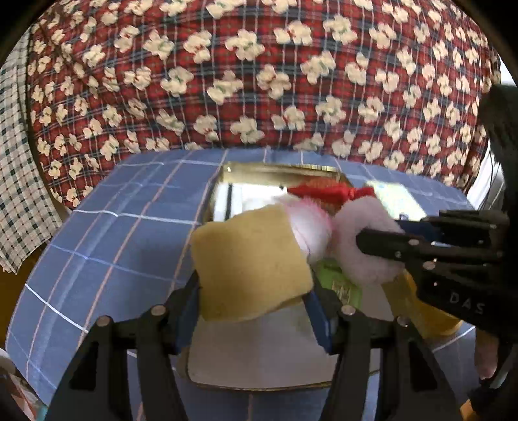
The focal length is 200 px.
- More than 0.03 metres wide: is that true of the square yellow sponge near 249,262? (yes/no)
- Yes
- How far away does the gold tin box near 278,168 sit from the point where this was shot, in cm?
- 30.1 centimetres
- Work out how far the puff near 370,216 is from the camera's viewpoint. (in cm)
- 12.6 centimetres
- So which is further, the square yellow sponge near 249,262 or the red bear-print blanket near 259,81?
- The red bear-print blanket
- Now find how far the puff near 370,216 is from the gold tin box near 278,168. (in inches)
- 7.8 inches
